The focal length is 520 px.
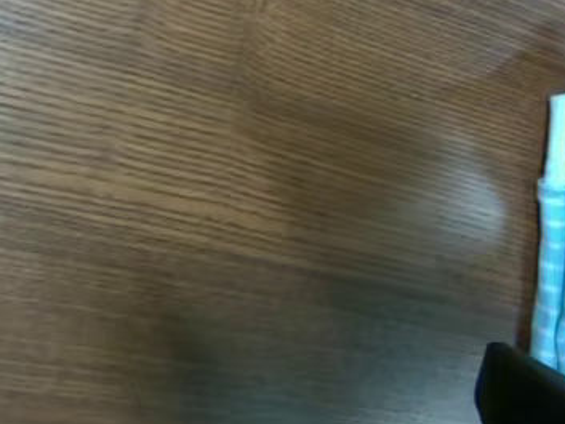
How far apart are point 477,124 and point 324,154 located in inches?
2.58

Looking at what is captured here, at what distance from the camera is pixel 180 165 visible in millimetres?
178

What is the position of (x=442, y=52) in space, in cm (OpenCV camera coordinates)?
(6.0, -6.1, 20.0)

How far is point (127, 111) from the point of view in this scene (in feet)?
0.553

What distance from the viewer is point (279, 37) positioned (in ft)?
0.588

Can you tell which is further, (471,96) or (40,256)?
(471,96)

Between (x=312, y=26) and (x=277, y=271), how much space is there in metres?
0.090

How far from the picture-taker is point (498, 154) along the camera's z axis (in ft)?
0.715

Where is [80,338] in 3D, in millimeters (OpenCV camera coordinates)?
(-72, 45, 181)

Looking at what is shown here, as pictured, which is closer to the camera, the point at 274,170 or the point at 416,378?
the point at 274,170

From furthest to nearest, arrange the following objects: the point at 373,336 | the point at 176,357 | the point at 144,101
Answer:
the point at 373,336
the point at 176,357
the point at 144,101

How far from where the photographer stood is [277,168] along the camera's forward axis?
0.190 m

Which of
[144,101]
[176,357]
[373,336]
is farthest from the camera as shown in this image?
[373,336]

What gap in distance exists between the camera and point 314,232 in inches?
7.88

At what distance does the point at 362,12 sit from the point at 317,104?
37mm

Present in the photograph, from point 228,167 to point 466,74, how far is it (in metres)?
0.100

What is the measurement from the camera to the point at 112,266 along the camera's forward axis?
0.179 meters

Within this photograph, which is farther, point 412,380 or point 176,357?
point 412,380

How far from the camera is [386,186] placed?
205 millimetres

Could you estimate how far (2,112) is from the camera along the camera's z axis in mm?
156

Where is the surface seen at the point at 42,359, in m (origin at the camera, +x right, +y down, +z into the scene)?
(-0.085, 0.052, 0.178)

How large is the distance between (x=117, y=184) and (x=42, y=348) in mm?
64

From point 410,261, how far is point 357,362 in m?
0.047
